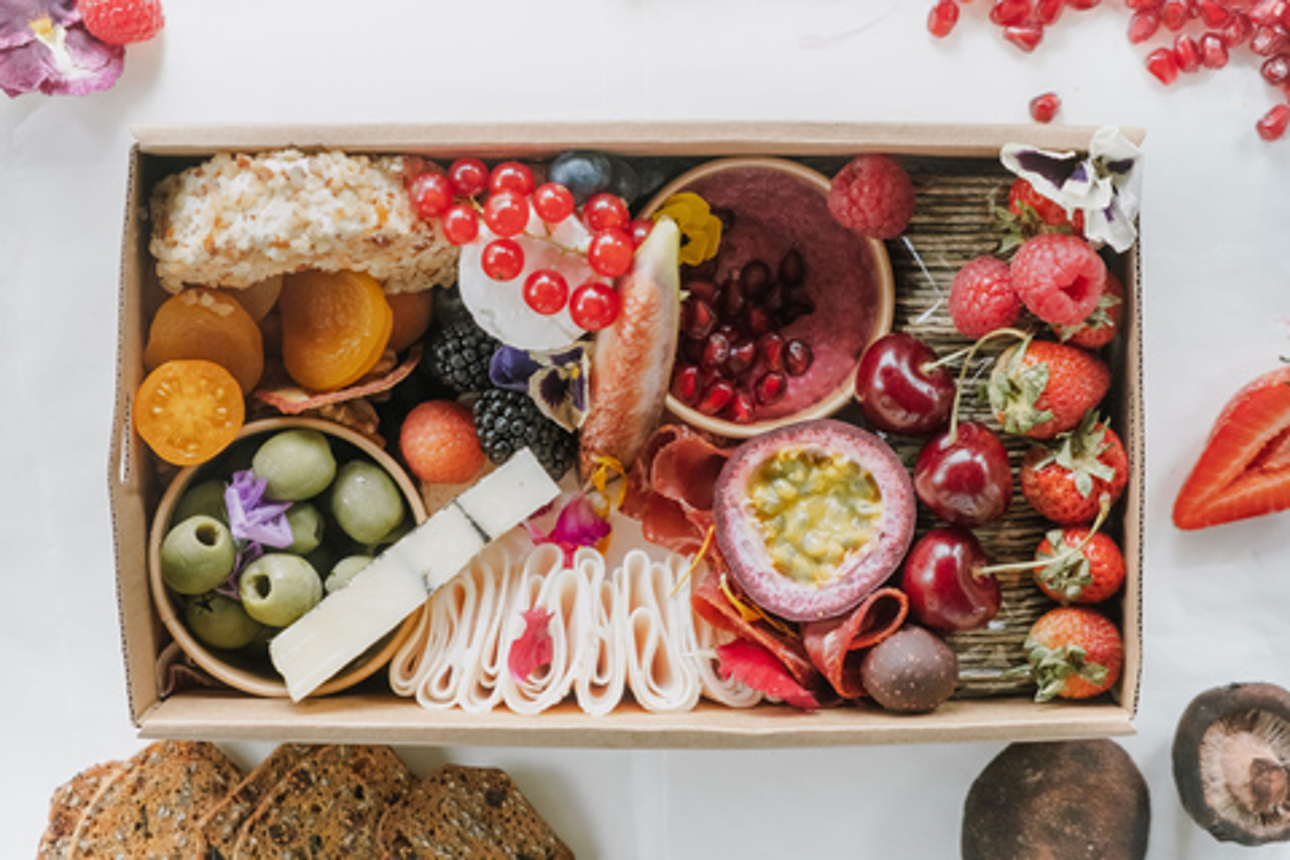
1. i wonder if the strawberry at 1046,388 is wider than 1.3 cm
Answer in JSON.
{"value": true}
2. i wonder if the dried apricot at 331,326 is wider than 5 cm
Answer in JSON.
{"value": false}
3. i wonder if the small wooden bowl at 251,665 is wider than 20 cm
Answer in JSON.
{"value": false}
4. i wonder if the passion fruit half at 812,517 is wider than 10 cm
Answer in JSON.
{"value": false}
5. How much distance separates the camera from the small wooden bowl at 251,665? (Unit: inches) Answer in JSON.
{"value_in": 17.5}
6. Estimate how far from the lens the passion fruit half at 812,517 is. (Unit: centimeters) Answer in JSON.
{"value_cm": 43.1}
